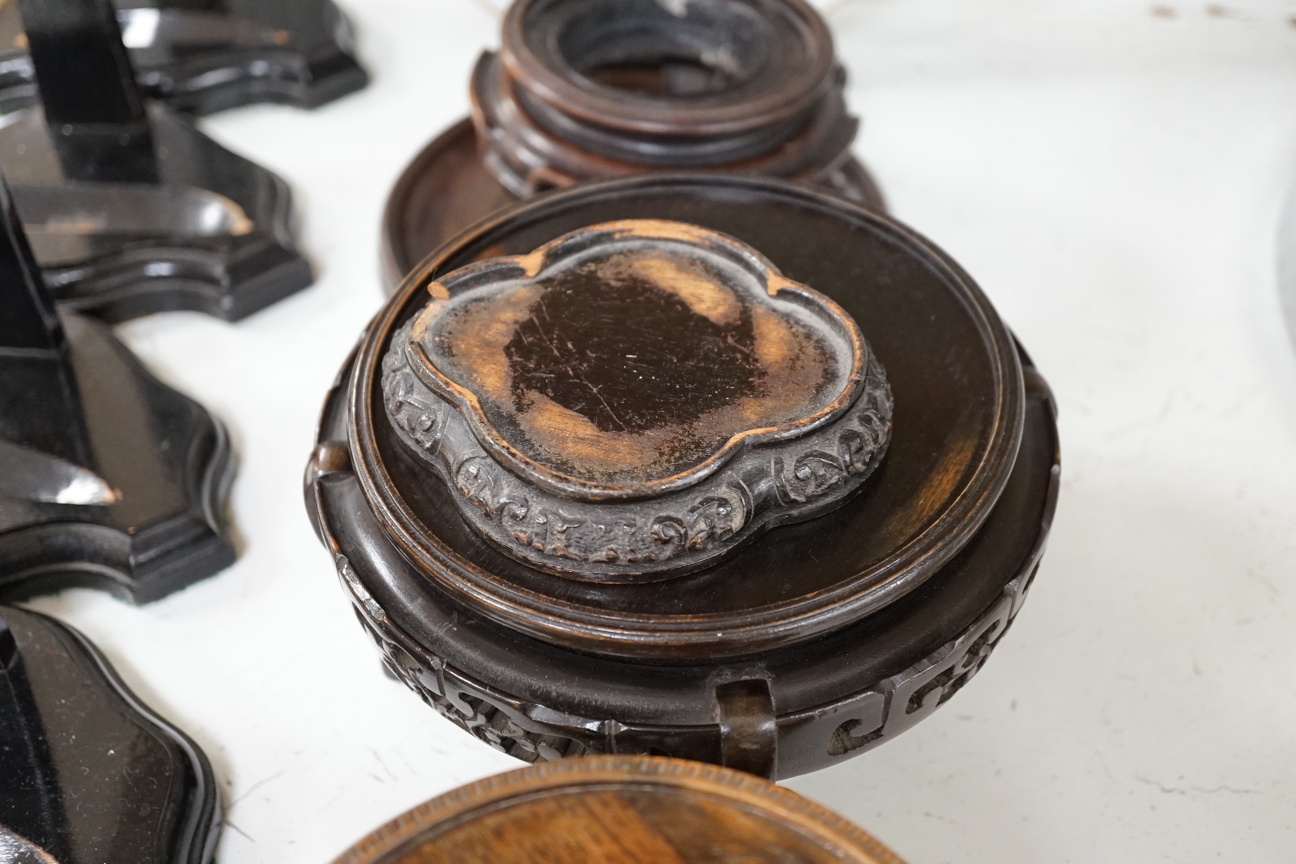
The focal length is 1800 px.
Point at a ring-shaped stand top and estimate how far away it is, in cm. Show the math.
Location: (748, 586)
Opposite edges: (375, 508), (1018, 378)
Size in the image = √((1018 - 375)² + (508 - 378)²) = 656 px
Real size ≈ 17.9 cm
Distance from the camera = focal length × real size / size in the image = 1800 × 17.9 / 656 = 49.1 cm
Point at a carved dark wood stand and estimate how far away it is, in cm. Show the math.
Location: (684, 476)
Opposite edges: (306, 476), (1052, 476)
Size in the image = 1052 - 306 = 746 px
Real size ≈ 20.0 cm
Distance from the camera = focal length × real size / size in the image = 1800 × 20.0 / 746 = 48.3 cm
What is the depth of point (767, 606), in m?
0.459
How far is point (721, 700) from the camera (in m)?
0.458
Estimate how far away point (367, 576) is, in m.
0.486
